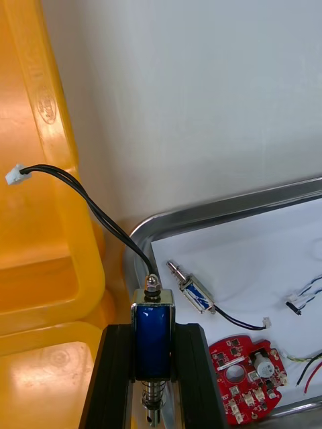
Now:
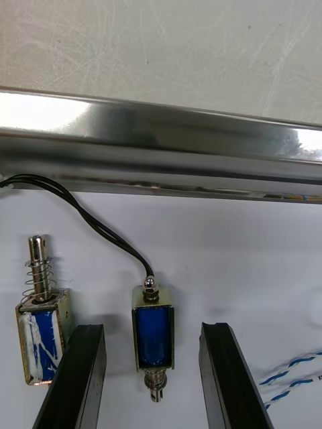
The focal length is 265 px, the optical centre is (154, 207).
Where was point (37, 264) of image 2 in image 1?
[176, 269]
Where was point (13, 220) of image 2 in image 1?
[160, 253]
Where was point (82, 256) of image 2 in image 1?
[193, 259]
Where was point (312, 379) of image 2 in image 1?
out of view
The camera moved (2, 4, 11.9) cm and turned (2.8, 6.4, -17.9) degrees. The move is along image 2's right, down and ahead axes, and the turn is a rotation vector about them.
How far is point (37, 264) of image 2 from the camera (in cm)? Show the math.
Match in image 1: (176, 269)
Lens distortion: small
Corrected for the turn = (176, 269) rotated by (-2.8, -6.4, 17.9) degrees = (124, 282)
Parallax in x = 124 - 37 = 87 px
Pixels from centre = 124 - 154 = -30 px
Depth = (focal length * move right - pixels from centre * move ahead) / parallax = (265 * 2 - (-30) * 11.9) / 87 = (530 - (-357)) / 87 = 887 / 87 = 10.2 cm
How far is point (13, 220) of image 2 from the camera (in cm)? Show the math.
Match in image 1: (160, 253)
Lens distortion: small
Corrected for the turn = (160, 253) rotated by (-2.8, -6.4, 17.9) degrees = (114, 262)
Parallax in x = 114 - 13 = 101 px
Pixels from centre = 114 - 154 = -40 px
Depth = (focal length * move right - pixels from centre * move ahead) / parallax = (265 * 2 - (-40) * 11.9) / 101 = (530 - (-476)) / 101 = 1006 / 101 = 10.0 cm
